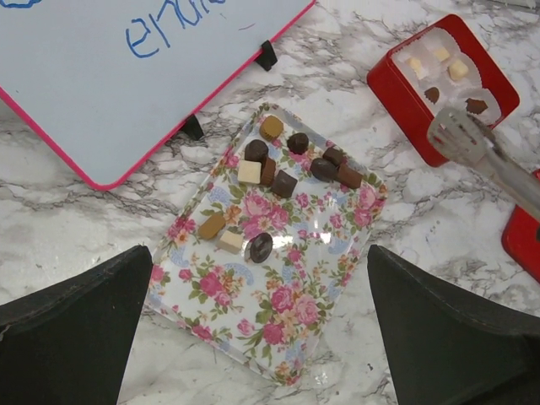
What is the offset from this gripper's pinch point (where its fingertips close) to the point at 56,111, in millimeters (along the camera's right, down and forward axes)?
(-184, -101, 176)

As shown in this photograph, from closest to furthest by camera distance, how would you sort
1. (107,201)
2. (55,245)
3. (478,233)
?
(55,245) < (107,201) < (478,233)

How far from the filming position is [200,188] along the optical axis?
42.5cm

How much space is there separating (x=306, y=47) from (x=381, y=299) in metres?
0.491

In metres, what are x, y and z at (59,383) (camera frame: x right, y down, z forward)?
(-0.049, 0.043, 0.085)

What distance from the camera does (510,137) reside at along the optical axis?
0.629m

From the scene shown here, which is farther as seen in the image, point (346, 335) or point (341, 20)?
point (341, 20)

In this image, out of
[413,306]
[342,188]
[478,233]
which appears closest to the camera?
[413,306]

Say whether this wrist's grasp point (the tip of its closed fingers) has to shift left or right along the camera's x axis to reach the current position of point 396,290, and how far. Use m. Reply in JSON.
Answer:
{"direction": "right", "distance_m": 0.045}

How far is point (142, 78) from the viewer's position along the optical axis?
0.374 m

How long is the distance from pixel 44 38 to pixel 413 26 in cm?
56.6

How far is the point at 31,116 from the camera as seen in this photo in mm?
311

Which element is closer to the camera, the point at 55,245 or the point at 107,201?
the point at 55,245

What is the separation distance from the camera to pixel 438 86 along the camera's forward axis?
1.926ft

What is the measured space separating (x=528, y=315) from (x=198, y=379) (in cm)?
37.7

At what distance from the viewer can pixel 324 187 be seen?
48.8cm

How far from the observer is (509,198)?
23.22 inches

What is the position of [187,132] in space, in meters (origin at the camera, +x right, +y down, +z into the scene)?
(-0.098, -0.084, 0.438)

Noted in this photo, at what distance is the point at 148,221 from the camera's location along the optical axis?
41.4 centimetres

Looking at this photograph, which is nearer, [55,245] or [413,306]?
[413,306]

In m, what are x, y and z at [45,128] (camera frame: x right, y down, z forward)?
(-0.197, -0.065, 0.322)

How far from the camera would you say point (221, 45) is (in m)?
0.432

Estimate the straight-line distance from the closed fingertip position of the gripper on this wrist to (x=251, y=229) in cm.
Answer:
29.5

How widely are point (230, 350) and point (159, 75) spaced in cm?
30.4

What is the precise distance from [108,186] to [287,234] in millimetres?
211

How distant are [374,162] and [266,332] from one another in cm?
28.1

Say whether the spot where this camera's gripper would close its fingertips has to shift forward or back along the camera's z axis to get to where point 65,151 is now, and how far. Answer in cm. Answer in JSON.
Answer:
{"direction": "forward", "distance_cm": 19.3}
